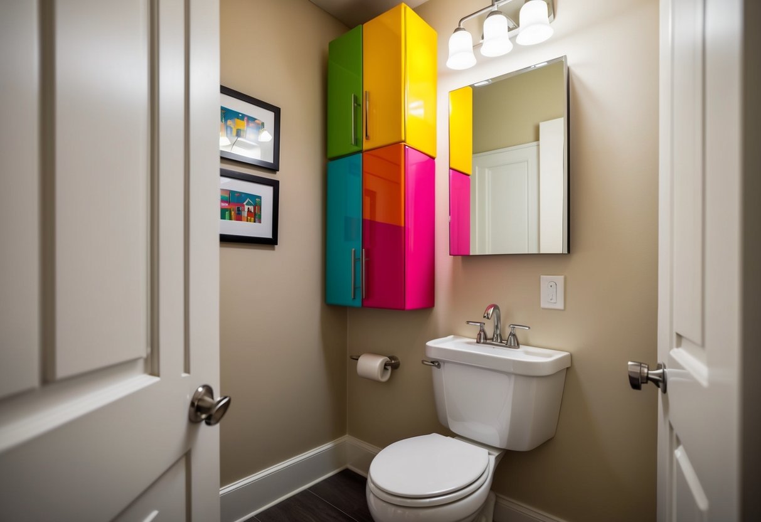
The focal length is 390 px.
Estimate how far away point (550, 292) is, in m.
1.581
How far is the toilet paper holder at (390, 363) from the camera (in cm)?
204.9
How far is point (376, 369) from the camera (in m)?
2.012
